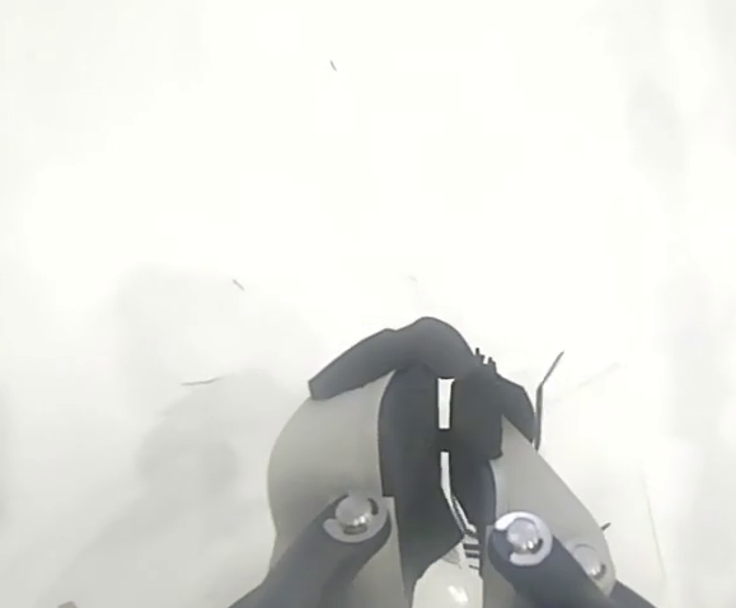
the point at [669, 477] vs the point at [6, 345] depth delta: 5.3 in
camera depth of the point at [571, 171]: 10.1 in
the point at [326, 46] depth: 7.7 in
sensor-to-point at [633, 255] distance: 10.9 in
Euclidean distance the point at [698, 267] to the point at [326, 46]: 9.6 in
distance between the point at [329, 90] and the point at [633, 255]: 6.8 in
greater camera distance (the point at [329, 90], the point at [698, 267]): the point at [698, 267]
